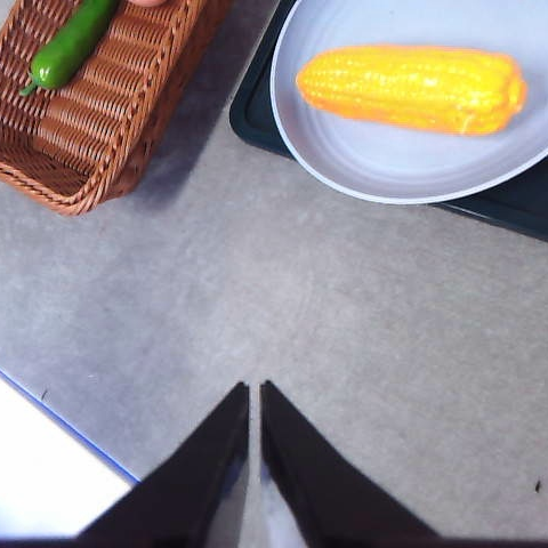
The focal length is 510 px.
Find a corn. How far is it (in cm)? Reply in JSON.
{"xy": [450, 90], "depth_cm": 27.2}
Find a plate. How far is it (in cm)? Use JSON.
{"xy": [376, 162], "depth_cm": 33.0}
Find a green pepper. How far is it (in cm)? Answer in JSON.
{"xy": [54, 65], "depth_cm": 44.4}
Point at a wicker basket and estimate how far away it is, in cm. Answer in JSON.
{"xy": [74, 145], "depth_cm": 45.1}
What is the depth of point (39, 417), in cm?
41.2
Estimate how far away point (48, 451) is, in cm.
40.1
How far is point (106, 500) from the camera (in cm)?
36.8
